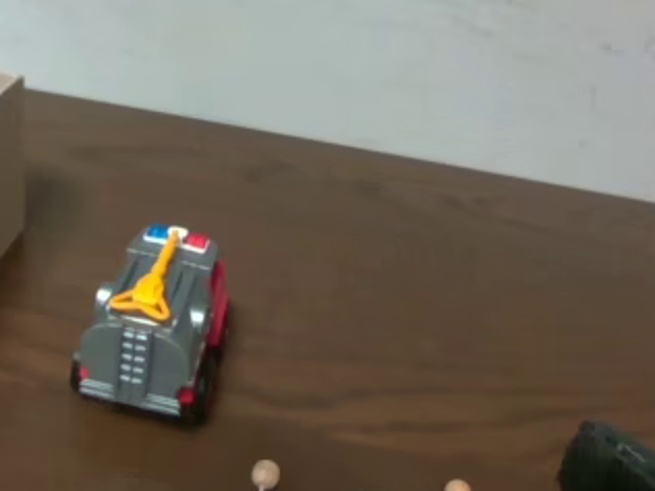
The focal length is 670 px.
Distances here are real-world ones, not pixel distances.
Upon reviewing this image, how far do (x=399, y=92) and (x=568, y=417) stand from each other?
1.055 feet

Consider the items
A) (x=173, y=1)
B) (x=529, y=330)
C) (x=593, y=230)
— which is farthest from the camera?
(x=593, y=230)

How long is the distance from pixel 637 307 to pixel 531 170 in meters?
0.190

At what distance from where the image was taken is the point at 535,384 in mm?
395

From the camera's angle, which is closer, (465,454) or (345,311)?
(465,454)

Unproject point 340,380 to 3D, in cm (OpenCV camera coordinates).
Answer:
(0.6, 7.0, 35.9)

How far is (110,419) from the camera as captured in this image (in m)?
0.301

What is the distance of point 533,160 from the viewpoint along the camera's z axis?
0.638 m

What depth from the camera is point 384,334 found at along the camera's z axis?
15.76 inches

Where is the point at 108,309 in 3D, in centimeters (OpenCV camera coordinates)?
(-8.9, 2.6, 26.4)

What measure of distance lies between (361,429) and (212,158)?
11.14 inches

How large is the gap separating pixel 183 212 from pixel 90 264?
0.293ft

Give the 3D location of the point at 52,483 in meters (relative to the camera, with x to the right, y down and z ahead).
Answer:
(-0.113, 0.098, 0.266)

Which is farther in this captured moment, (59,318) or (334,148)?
(334,148)

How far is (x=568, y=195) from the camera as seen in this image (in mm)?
632

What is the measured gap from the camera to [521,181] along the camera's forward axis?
0.636 m

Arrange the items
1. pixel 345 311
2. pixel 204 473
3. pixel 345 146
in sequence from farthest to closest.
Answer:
1. pixel 345 146
2. pixel 345 311
3. pixel 204 473

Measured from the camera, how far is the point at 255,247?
44.6 centimetres

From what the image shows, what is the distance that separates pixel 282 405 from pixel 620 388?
203 mm

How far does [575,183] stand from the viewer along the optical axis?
65.3 centimetres

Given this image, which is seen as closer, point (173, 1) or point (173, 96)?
point (173, 1)

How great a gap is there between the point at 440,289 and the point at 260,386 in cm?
16.2

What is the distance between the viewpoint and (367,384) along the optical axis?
363mm
